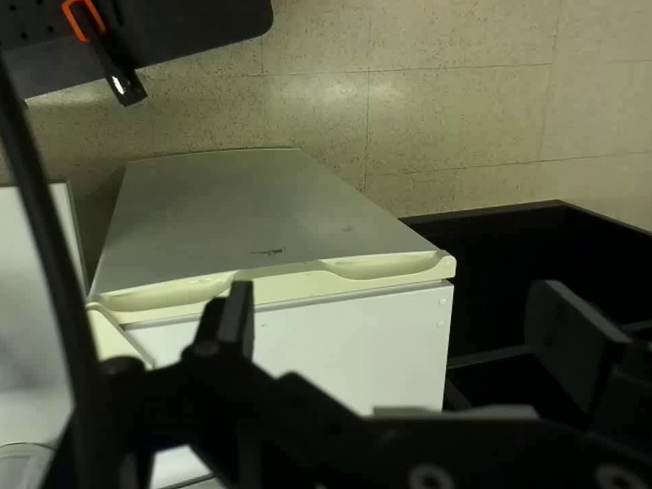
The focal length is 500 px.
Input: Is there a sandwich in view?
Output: No, there isn't
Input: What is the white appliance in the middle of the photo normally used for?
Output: Keeping food and drinks cold
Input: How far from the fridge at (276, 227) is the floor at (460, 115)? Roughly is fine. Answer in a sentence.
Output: Between the floor at (460, 115) and the fridge at (276, 227), the distance is 37 inches.
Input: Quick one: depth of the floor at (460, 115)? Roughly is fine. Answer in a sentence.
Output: The range from the camera to the floor at (460, 115) is 59 inches.
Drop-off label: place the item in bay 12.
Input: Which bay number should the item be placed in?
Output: The item should be placed in bay 12.
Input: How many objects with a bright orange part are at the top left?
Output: There is one object with a bright orange part.
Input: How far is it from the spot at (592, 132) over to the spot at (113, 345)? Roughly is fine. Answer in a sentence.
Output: As the crow flies, the spot at (592, 132) to the spot at (113, 345) is 63 inches.
